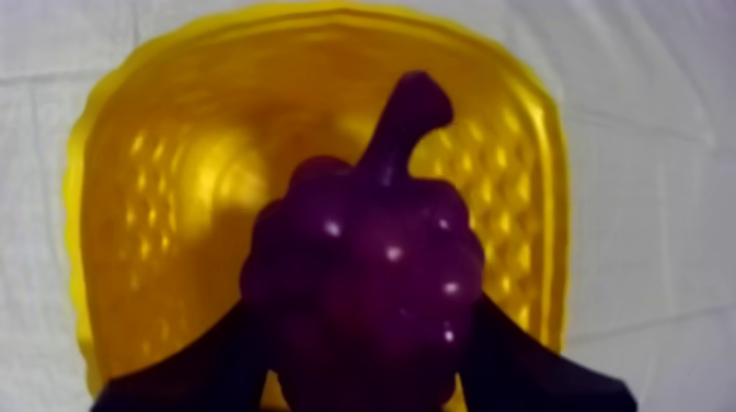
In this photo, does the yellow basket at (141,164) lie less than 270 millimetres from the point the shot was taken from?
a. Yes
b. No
a
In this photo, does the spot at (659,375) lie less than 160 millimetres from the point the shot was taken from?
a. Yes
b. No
b
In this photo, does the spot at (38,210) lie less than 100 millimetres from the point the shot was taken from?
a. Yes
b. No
b
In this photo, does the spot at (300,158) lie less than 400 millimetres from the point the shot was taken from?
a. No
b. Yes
b
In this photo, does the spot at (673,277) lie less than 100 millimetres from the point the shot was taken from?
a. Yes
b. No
b
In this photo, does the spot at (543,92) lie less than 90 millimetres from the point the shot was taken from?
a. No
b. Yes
a
